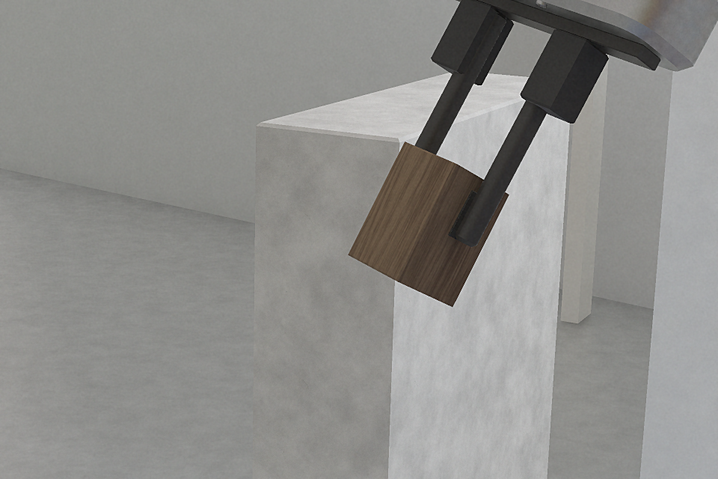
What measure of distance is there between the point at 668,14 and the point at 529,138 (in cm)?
8.3

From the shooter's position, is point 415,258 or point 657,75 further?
point 657,75

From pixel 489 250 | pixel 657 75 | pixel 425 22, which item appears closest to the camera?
pixel 489 250

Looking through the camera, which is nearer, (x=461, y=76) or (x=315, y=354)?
(x=461, y=76)

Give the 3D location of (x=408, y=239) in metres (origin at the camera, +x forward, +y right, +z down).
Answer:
(0.627, 0.022, 0.000)

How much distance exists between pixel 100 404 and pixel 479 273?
154.3 cm

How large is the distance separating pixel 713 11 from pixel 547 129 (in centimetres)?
144.8

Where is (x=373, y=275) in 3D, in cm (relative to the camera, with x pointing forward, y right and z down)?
(165.3, 1.7, 4.2)

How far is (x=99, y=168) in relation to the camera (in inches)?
209.66

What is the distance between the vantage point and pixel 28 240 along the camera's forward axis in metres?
4.588

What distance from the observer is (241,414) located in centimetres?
316.5

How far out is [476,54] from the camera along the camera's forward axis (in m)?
0.659

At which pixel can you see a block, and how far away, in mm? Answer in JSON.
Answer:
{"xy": [422, 225], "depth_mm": 624}

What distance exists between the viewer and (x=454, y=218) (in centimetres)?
63.4

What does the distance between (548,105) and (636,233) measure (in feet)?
11.432

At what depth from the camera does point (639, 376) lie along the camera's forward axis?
3.479 m

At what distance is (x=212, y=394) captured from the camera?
3283 millimetres

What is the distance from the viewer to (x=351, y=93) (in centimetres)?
455.0
